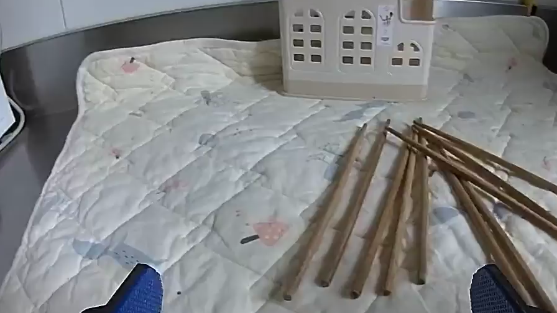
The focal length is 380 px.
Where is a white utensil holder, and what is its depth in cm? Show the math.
Position in the image: (352, 43)
Edge pixels: (281, 39), (431, 44)
Size in the image = sqrt((431 - 281)^2 + (44 - 39)^2) = 150 px
Real size: about 18.7 cm
Depth = focal length * real size / size in the image = 380 * 18.7 / 150 = 47.4 cm
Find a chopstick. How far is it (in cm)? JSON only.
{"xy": [355, 143], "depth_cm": 38.9}
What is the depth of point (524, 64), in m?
0.606
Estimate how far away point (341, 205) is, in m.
0.313
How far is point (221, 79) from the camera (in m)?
0.531
